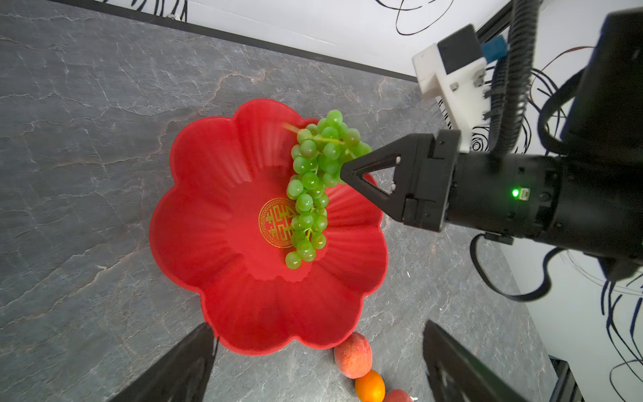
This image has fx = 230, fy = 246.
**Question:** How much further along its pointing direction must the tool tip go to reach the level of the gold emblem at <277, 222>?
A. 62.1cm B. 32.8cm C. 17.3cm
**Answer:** C

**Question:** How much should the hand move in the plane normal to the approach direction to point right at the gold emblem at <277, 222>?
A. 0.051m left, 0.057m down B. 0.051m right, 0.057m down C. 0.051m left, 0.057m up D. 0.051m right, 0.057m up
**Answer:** A

